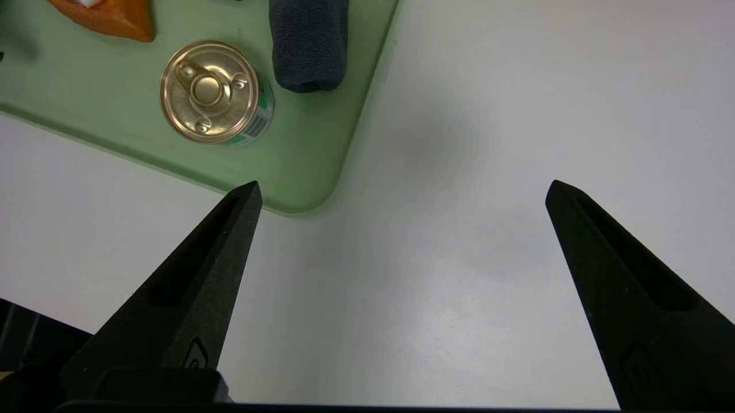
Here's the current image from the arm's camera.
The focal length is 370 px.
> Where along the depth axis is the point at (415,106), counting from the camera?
10.3 in
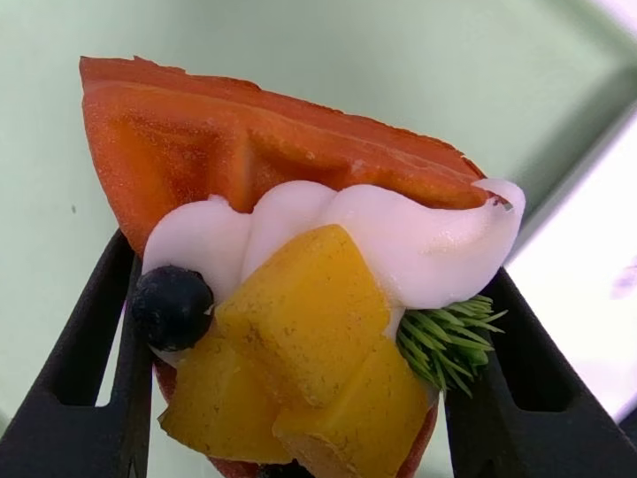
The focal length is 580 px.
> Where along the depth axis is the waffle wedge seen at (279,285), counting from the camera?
3.0 in
